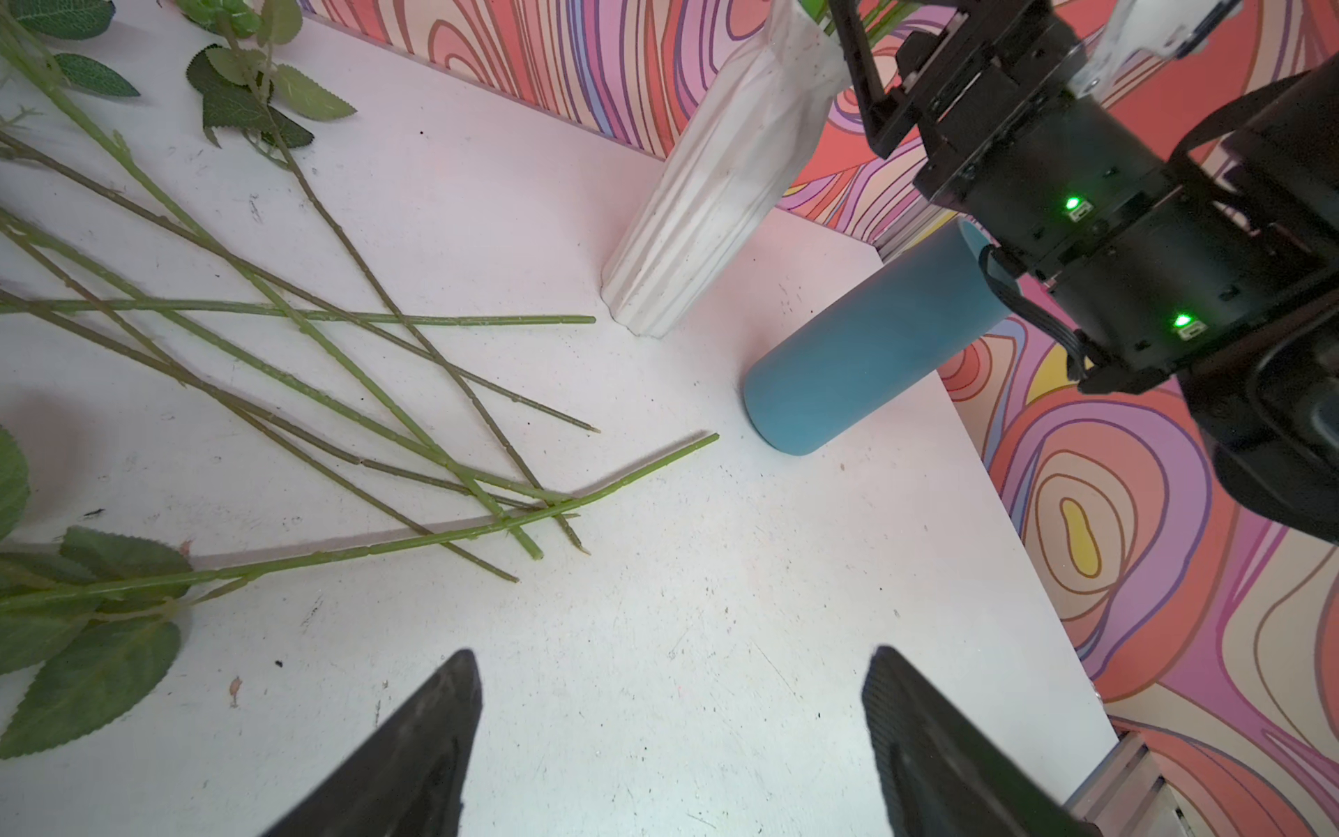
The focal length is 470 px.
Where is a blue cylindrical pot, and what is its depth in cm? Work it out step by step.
Pixel: (913, 315)
Opposite edges: (755, 428), (978, 268)
Size in the image = √((978 − 755)² + (428 − 268)²) = 274 px
True size ≈ 20.6 cm
Distance = focal length × true size ÷ size in the image = 470 × 20.6 ÷ 274 = 35.3 cm
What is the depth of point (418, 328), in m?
0.313
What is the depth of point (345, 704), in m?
0.214
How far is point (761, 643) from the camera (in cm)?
34.4
